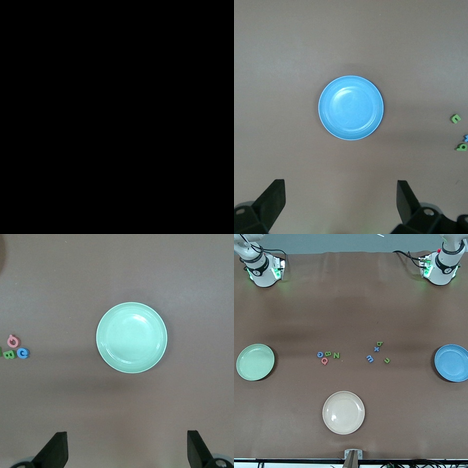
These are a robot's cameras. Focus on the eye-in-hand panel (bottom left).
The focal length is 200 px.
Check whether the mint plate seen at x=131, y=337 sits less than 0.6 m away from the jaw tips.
yes
